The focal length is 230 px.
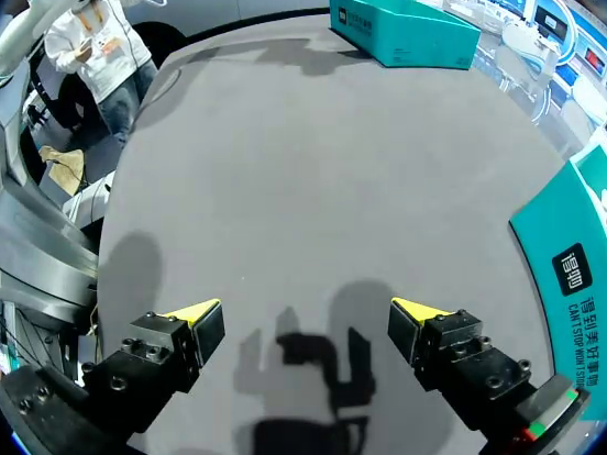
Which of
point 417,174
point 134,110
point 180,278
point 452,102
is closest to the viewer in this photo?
point 180,278

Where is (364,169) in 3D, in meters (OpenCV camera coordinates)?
(0.079, -0.075, 0.289)

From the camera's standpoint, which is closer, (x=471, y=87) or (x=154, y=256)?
(x=154, y=256)

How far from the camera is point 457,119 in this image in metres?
0.325

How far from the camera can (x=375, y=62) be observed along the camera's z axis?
0.428m

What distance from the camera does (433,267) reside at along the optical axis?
0.225 m

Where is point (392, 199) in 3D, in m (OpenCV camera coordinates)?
(0.107, -0.033, 0.266)

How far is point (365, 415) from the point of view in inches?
6.54

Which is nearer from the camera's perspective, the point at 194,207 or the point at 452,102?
the point at 194,207

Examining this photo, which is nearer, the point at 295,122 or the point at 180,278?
the point at 180,278

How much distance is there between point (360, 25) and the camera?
41.0 centimetres

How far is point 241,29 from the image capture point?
676 millimetres

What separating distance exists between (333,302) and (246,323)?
0.091 meters

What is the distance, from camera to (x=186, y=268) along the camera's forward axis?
0.252 meters

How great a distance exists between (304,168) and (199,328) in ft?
0.822

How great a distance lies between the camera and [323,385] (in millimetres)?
186

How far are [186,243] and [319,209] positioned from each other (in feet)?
0.558

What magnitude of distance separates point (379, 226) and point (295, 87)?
319mm

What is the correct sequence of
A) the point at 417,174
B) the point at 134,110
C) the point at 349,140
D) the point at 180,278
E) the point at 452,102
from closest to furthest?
the point at 180,278
the point at 417,174
the point at 349,140
the point at 452,102
the point at 134,110

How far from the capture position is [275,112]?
0.358m

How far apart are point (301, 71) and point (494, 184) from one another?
1.407 ft

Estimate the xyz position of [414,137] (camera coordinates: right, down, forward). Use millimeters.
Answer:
(168, -136, 308)

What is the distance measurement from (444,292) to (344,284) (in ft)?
0.369
